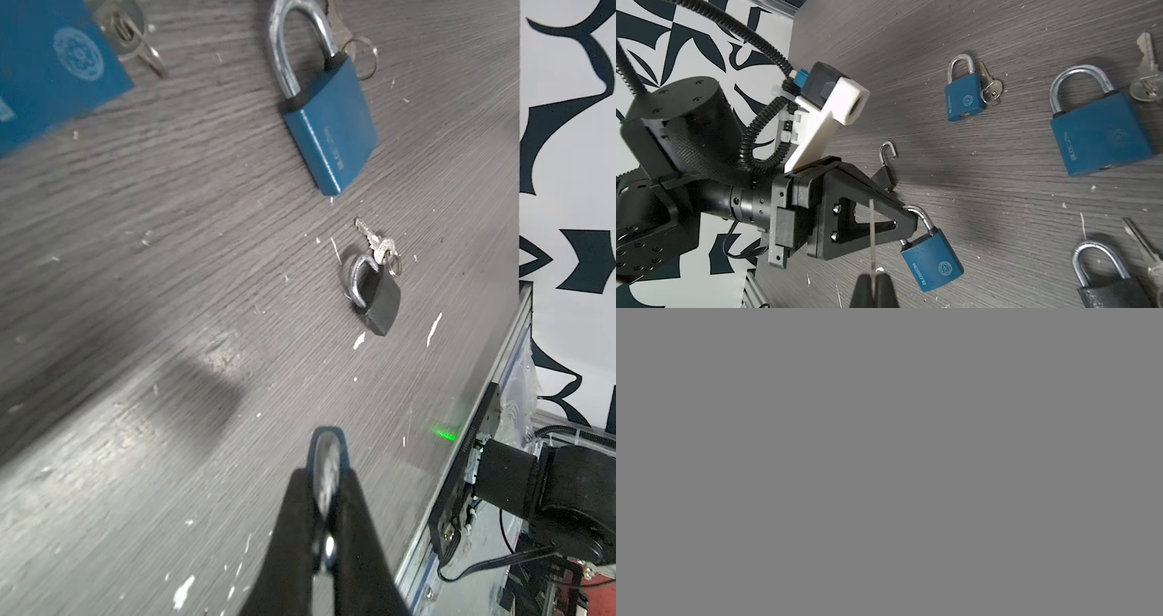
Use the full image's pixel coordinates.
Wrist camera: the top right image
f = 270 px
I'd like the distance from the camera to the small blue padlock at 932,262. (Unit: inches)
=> 8.3
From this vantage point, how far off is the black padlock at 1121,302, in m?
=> 0.154
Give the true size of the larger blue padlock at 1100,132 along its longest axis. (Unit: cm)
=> 7.0
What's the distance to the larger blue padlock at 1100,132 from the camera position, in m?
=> 0.172
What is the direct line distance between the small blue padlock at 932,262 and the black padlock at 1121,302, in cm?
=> 11.1
